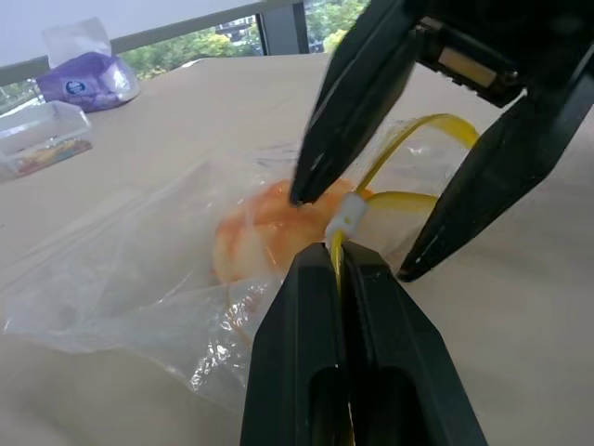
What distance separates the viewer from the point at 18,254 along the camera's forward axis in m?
0.22

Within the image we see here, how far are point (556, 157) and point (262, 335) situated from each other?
8.6 cm

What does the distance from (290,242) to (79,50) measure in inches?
21.35

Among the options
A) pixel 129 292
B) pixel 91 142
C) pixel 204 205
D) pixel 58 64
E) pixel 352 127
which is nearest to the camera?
pixel 352 127

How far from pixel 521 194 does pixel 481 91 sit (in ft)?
0.14

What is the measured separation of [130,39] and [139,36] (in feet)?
0.07

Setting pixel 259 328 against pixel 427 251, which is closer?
pixel 259 328

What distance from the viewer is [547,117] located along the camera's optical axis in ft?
0.31

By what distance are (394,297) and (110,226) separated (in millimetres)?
208

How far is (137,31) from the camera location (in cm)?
73.3

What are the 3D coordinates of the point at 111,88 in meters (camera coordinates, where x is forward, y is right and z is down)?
(0.502, -0.253, -0.193)

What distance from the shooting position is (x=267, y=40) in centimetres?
93.1

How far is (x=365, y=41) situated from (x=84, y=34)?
1.827 feet

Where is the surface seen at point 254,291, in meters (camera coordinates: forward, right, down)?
(0.124, -0.014, 0.021)

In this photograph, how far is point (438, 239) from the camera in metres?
0.10

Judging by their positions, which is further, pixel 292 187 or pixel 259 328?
pixel 292 187

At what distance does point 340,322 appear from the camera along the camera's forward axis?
6.6 cm

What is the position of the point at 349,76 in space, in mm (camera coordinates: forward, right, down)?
(94, 14, -39)

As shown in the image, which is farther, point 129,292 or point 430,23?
point 129,292

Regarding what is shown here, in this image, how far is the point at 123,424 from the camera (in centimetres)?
12.6

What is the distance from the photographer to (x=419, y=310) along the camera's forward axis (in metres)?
0.07

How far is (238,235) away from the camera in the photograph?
14.7 centimetres

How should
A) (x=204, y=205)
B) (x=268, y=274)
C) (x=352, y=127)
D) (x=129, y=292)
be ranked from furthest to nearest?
1. (x=204, y=205)
2. (x=129, y=292)
3. (x=268, y=274)
4. (x=352, y=127)
